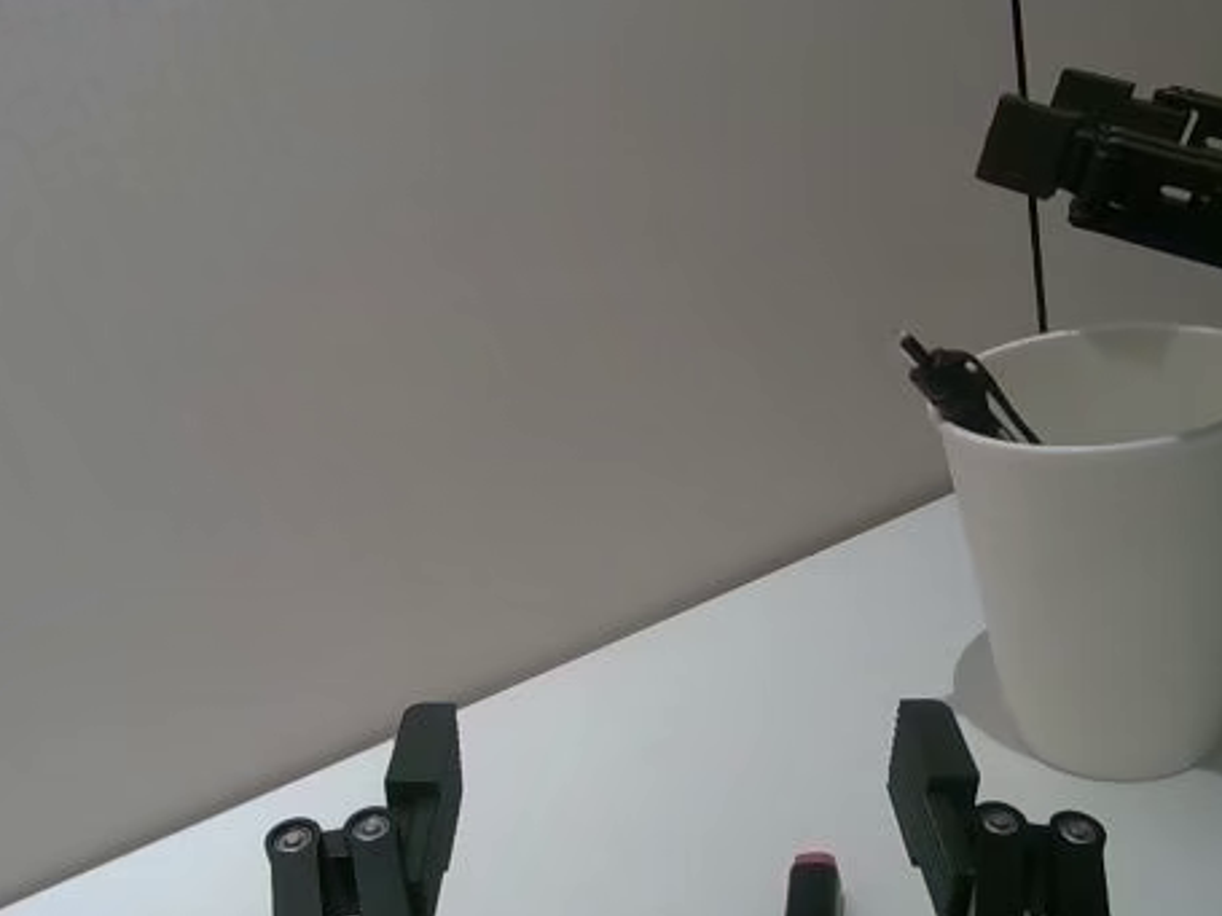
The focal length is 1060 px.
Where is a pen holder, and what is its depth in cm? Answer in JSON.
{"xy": [1118, 557], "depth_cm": 26.1}
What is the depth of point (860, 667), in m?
0.39
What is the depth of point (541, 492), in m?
0.41
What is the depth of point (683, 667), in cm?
41.4
